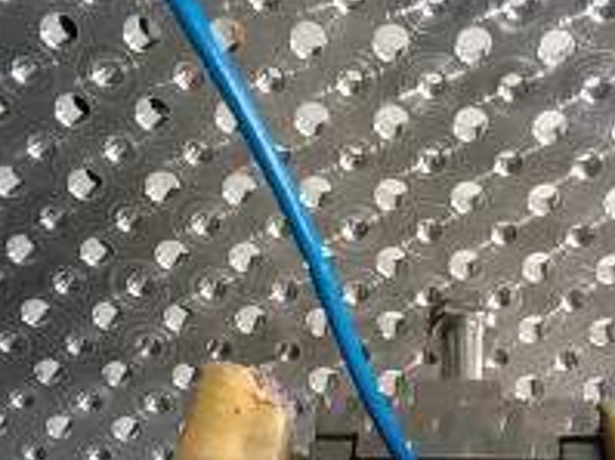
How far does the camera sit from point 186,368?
27.6 centimetres
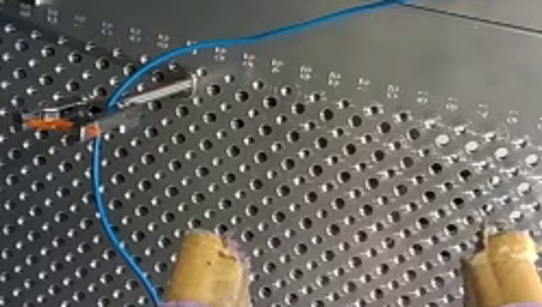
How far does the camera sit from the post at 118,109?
33.8 centimetres
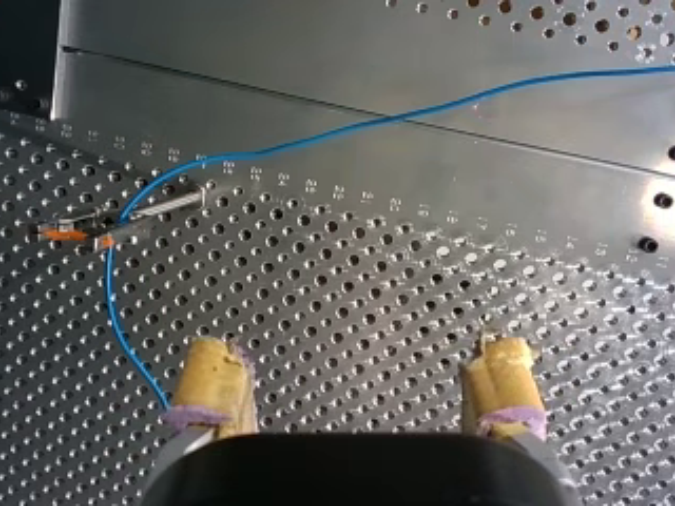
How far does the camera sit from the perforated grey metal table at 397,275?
44.4 centimetres
